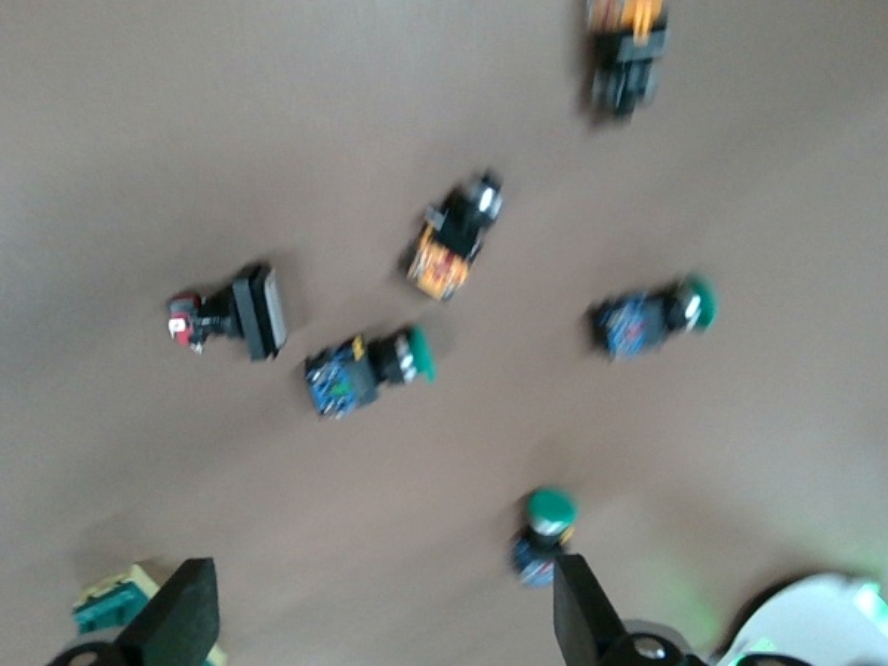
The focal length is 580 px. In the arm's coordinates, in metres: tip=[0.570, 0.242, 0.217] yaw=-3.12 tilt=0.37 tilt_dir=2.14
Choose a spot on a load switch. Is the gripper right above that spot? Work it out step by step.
Load switch: pixel (117, 607)
Going straight down, the gripper lands at: (332, 312)
Error right in the image: about -0.162 m
Error up in the image: about -0.188 m
Image right, in the arm's axes = (cos(yaw), sin(yaw)) = (cos(-3.12), sin(-3.12)) = (-1.000, -0.022)
Image up, in the arm's axes = (-sin(yaw), cos(yaw)) = (0.022, -1.000)
Move = error right * image right + error up * image up = -0.162 * (-1.000, -0.022) + (-0.188) * (0.022, -1.000) = (0.158, 0.192) m
Target = tip + move = (0.570, 0.242) + (0.158, 0.192) = (0.728, 0.434) m
Length of the move = sqrt(0.158^2 + 0.192^2) = 0.249 m
Lined up (within 0.02 m)? 0.249 >= 0.02, so no
